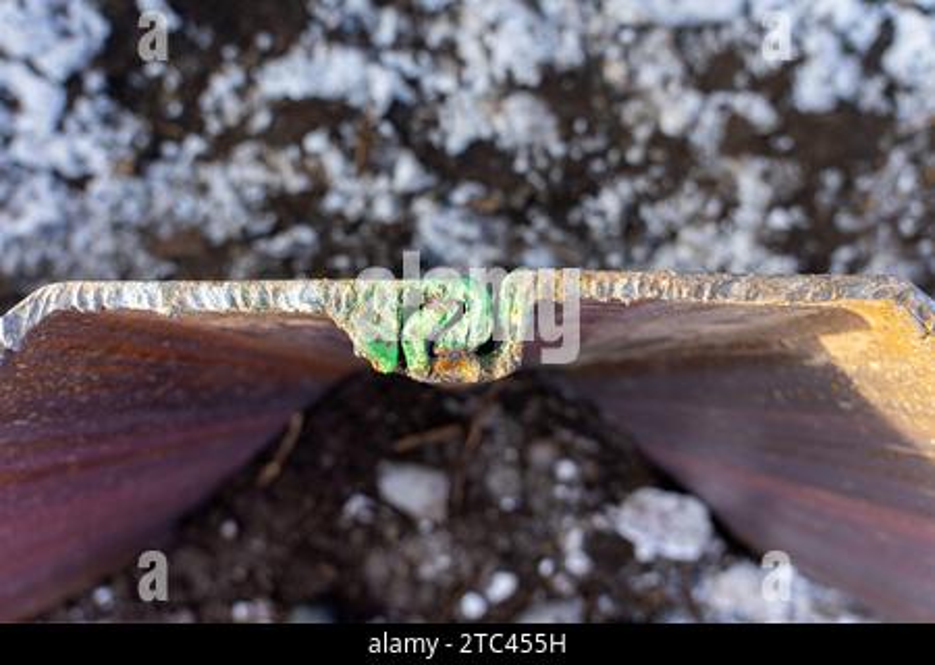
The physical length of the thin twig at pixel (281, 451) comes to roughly 6.1 centimetres.
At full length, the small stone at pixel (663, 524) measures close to 7.4 centimetres.
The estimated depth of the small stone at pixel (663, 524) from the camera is 111.5 centimetres.
